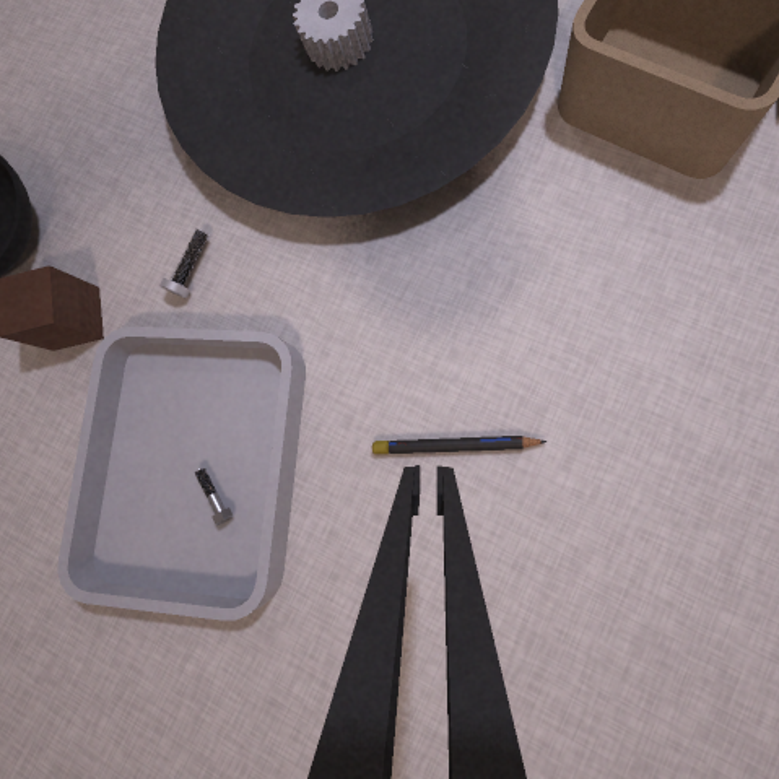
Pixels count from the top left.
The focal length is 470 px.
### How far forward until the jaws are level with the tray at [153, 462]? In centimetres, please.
Roughly 10.9 centimetres

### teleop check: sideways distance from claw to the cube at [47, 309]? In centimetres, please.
20.7 centimetres left

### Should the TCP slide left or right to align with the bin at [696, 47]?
Right

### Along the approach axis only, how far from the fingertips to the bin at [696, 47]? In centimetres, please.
Roughly 17.4 centimetres

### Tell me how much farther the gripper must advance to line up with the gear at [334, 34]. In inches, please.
Roughly 7.1 inches

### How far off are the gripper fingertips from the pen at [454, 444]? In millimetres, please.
Roughly 96 millimetres

